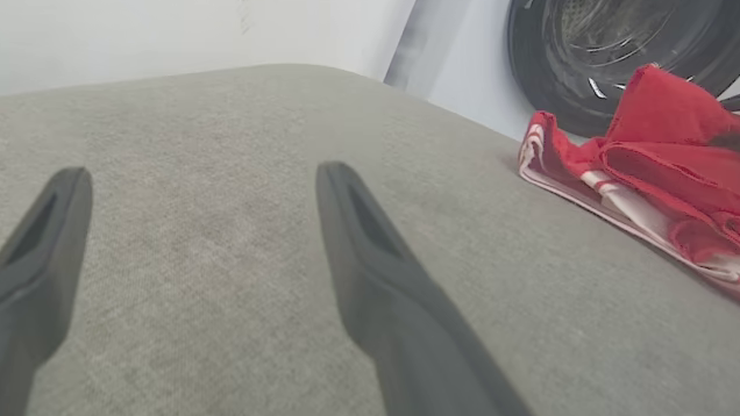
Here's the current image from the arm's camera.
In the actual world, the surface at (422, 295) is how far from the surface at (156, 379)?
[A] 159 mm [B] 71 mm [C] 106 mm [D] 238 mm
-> [C]
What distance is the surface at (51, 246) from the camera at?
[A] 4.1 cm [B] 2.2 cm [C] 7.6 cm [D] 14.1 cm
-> [C]
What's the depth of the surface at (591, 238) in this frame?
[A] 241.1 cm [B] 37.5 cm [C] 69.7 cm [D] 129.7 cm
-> [B]
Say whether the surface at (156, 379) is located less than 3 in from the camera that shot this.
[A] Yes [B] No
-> [B]
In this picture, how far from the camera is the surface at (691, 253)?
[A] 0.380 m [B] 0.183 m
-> [A]
